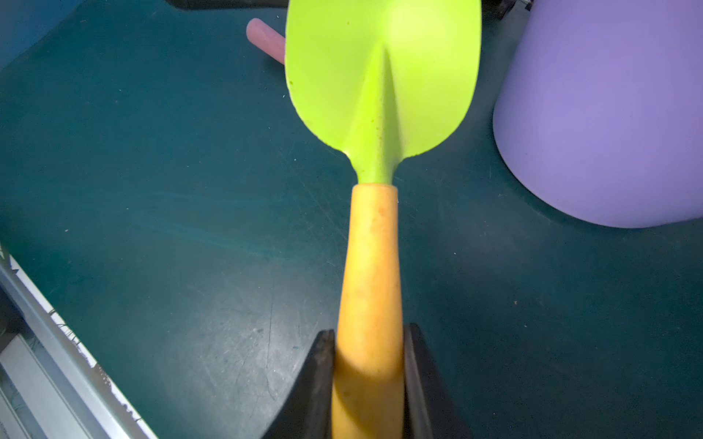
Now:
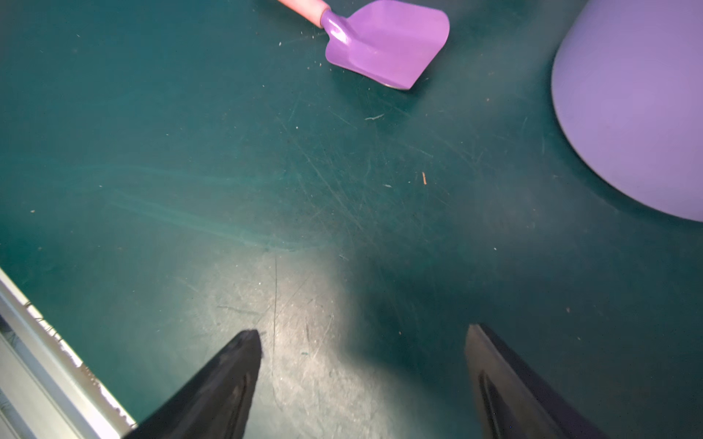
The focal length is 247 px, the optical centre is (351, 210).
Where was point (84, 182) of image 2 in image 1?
[112, 206]
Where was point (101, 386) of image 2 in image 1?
[112, 384]
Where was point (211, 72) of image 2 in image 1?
[226, 119]
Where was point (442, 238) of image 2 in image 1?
[412, 246]
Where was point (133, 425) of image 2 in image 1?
[138, 420]
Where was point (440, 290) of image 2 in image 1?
[411, 288]
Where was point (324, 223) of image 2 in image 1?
[315, 236]
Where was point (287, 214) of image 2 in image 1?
[284, 229]
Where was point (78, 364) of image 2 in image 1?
[92, 365]
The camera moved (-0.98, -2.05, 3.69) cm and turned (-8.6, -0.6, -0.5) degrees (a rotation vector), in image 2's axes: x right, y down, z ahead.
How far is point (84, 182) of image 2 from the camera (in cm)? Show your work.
Same point in image 1: (112, 206)
Lens distortion: small
With the camera's turn undone = (112, 206) rotated by (8.6, 0.6, 0.5) degrees = (114, 167)
Shift in x = 114 - 84 = 30 px
Pixels from centre = 114 - 351 = -237 px
Depth = (focal length * move right - pixels from centre * move ahead) / shift = (247 * (-0.98) - (-237) * 3.69) / 30 = (-242.06 - (-874.53)) / 30 = 632.47 / 30 = 21.1 cm
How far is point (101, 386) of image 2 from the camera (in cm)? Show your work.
Same point in image 1: (112, 384)
Lens distortion: small, but non-square pixels can throw off triangulation
Depth by eye ~ 17.1 cm
